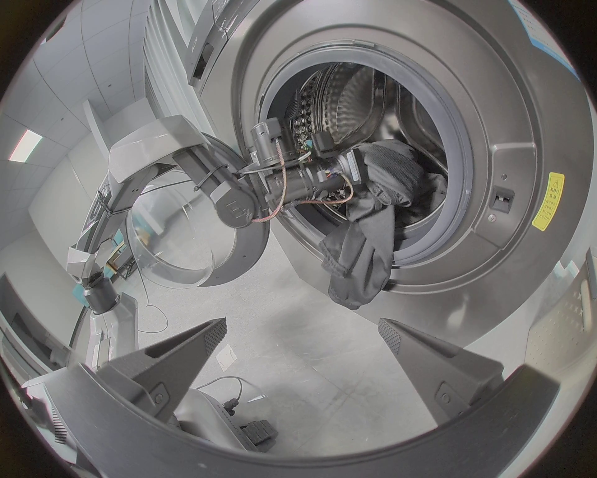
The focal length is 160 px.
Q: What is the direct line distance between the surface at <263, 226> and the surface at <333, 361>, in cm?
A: ~44.8 cm
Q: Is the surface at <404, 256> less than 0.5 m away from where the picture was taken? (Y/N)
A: Y
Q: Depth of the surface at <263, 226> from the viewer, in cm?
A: ~38.2 cm
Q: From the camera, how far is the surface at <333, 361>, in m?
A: ~0.411 m
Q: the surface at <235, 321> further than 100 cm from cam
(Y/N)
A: N
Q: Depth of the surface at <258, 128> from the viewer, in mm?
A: ~179 mm
